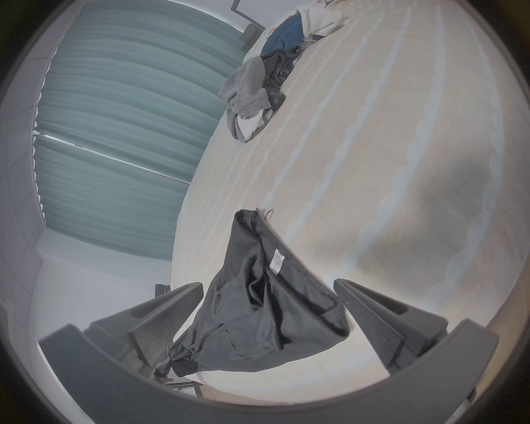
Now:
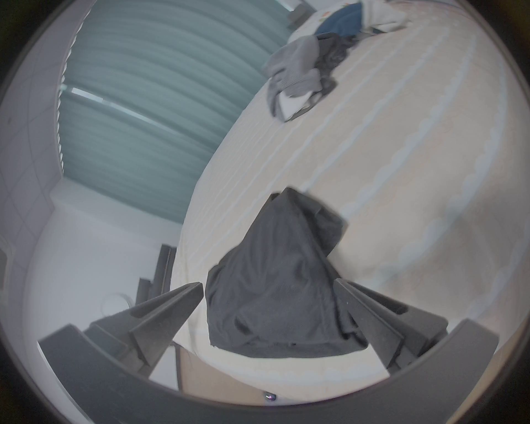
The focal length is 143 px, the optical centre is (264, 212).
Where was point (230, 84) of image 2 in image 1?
[196, 114]
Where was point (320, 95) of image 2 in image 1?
[271, 111]
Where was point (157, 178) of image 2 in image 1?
[139, 217]
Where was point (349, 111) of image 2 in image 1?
[296, 120]
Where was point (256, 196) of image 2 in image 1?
[230, 217]
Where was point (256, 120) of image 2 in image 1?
[223, 145]
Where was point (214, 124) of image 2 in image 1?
[188, 155]
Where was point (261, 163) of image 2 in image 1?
[231, 185]
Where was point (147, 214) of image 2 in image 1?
[136, 255]
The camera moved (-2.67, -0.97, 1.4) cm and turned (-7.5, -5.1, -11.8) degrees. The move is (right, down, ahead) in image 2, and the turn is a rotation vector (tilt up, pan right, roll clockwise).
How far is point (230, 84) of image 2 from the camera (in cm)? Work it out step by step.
In image 1: (196, 114)
Lens distortion: too large to triangulate
Depth by eye ≈ 105.6 cm
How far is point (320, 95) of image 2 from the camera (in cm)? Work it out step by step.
In image 1: (271, 111)
Lens distortion: too large to triangulate
Depth by eye ≈ 24.7 cm
